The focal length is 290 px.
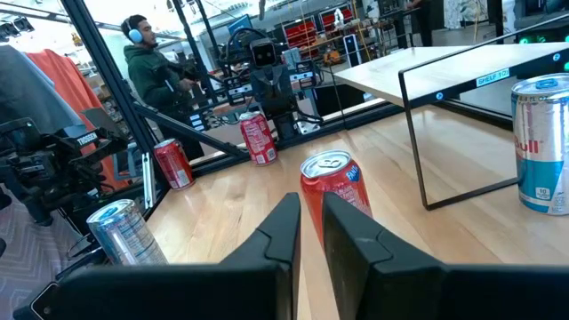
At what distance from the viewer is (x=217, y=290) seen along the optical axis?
36 mm

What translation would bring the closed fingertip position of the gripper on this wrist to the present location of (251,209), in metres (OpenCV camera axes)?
(-0.069, 0.071, 0.412)

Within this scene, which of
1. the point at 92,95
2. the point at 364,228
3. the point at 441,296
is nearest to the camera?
the point at 441,296

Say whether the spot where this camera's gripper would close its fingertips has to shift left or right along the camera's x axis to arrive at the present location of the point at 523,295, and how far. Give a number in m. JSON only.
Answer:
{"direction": "right", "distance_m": 0.019}

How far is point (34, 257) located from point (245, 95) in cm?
220.3

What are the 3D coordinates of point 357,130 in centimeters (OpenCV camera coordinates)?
(18.6, -7.4, 72.4)

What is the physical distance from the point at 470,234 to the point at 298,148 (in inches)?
18.79

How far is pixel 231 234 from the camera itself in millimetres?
466

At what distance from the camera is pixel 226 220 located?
0.51 metres

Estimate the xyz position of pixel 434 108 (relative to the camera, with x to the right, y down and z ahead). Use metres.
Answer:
(0.366, -0.125, 0.698)

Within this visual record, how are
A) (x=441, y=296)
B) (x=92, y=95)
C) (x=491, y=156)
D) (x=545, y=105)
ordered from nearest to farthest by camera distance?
(x=441, y=296)
(x=545, y=105)
(x=491, y=156)
(x=92, y=95)

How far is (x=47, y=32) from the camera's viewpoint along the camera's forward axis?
3645 mm

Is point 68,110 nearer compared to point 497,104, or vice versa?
point 497,104

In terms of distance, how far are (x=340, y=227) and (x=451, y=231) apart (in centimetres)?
30.4

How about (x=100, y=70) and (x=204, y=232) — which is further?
(x=100, y=70)

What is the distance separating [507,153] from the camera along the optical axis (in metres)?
0.43

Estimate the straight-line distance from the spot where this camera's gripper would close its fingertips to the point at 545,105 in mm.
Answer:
278

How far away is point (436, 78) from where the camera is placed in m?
0.36

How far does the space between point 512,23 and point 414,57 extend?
3.92 meters

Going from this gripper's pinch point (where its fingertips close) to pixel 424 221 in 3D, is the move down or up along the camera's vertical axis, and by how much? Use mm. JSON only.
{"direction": "down", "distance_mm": 57}

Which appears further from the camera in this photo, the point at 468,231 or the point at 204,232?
the point at 204,232

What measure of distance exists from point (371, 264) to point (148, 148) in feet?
2.55

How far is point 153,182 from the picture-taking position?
725 mm

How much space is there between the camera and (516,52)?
35.1 centimetres

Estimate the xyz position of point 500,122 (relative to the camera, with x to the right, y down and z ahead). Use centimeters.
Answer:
(38.8, -6.7, 51.2)

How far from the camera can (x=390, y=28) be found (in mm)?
4187

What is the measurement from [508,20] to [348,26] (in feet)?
6.15
